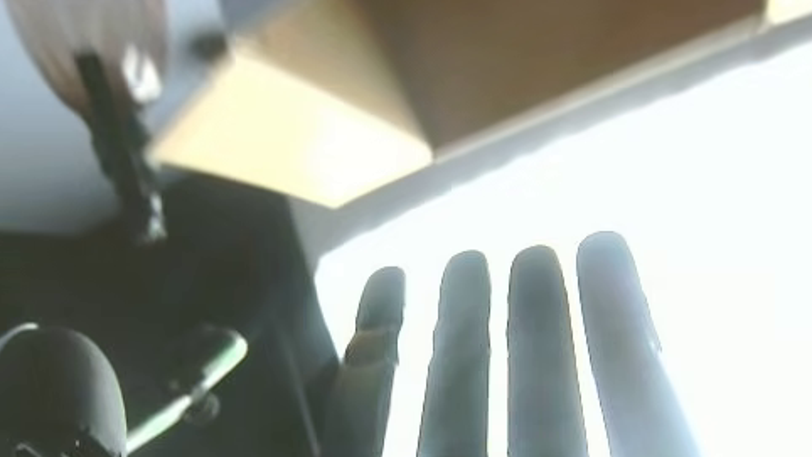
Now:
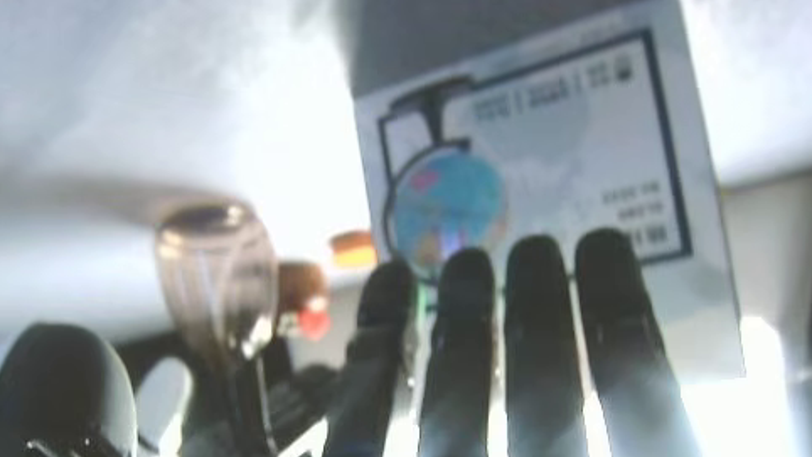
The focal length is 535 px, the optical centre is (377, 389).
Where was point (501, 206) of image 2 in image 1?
out of view
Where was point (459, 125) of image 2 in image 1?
out of view
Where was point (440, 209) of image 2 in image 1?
out of view
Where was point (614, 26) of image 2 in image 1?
out of view
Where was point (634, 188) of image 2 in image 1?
out of view
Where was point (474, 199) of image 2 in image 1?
out of view
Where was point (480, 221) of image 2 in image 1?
out of view
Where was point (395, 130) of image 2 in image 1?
out of view
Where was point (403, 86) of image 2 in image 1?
out of view
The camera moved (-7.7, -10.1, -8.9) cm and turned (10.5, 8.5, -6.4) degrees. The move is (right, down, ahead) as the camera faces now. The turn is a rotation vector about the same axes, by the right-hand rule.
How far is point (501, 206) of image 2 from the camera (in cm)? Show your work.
Match in image 1: out of view, so can't triangulate
Estimated depth ≈ 25.3 cm
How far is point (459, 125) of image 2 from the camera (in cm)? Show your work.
Match in image 1: out of view, so can't triangulate
Estimated depth ≈ 26.2 cm
